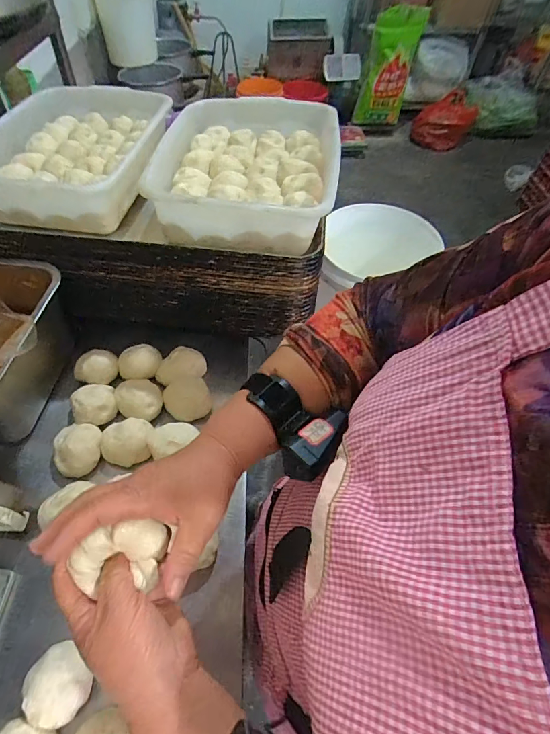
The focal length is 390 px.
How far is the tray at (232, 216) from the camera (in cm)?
62.6
